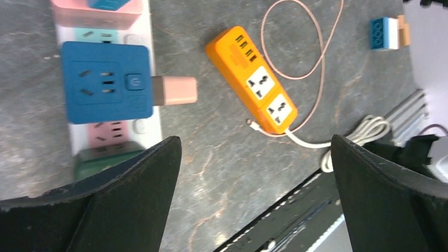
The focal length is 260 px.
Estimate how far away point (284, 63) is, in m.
0.413
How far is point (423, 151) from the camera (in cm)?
44.1
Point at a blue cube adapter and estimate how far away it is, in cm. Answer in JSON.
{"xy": [107, 82], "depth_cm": 19.3}
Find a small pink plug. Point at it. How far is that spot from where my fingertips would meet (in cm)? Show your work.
Where the fingertips would meet: at (255, 141), depth ≈ 14.9 cm
Small pink plug: at (174, 90), depth ≈ 23.5 cm
Forward = object depth − fingertip depth = 23.5 − 14.9 = 8.6 cm
Right of the fingertips ≈ -7.5 cm
Down from the fingertips ≈ -3.5 cm
Distance = √(forward² + right² + down²) = √(8.6² + (-7.5)² + (-3.5)²) = 11.9 cm
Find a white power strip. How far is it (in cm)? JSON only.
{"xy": [155, 125], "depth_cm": 27.3}
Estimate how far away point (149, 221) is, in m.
0.105
